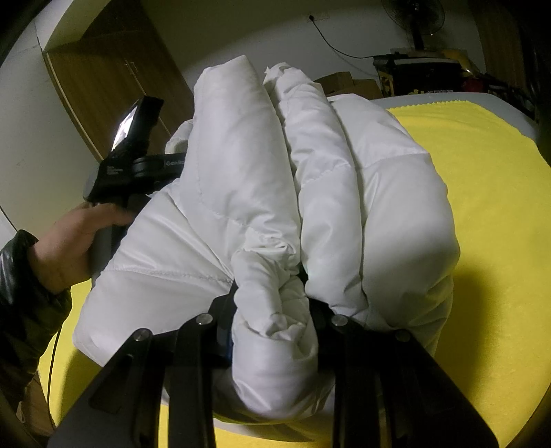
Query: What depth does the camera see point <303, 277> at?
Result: Looks like 0.097 m.
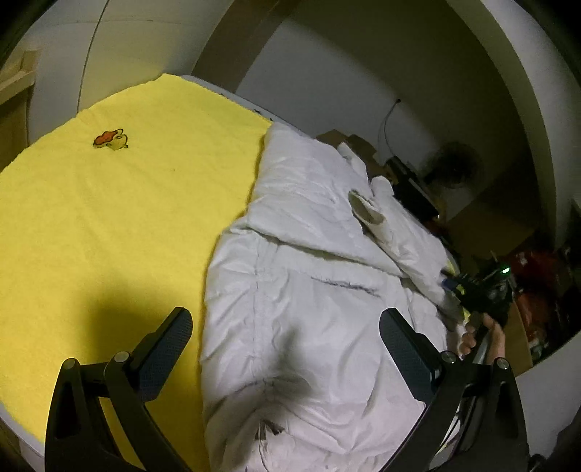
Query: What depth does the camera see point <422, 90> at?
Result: Looks like 1.257 m.
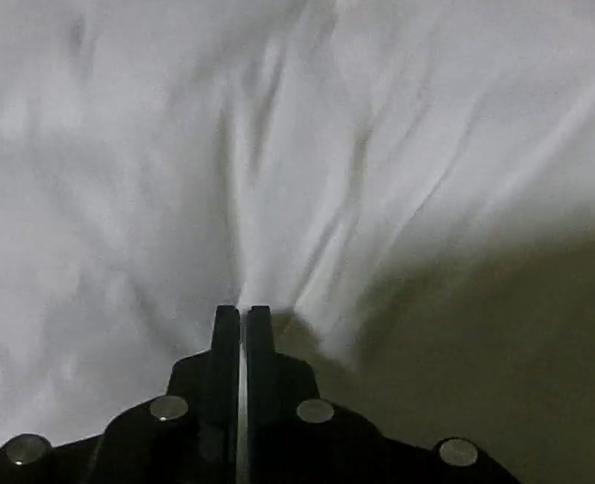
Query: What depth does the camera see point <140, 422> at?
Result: Looks like 0.076 m.
